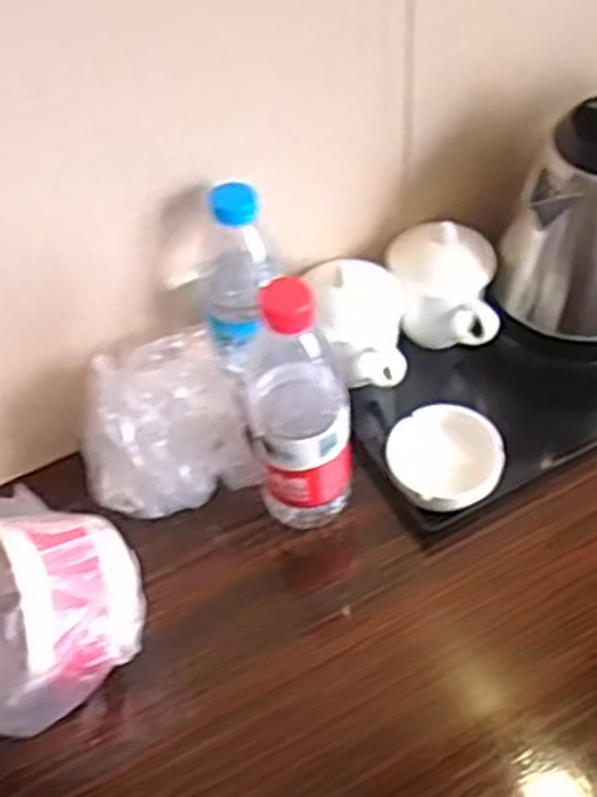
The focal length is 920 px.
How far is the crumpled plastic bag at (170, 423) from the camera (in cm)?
66.7
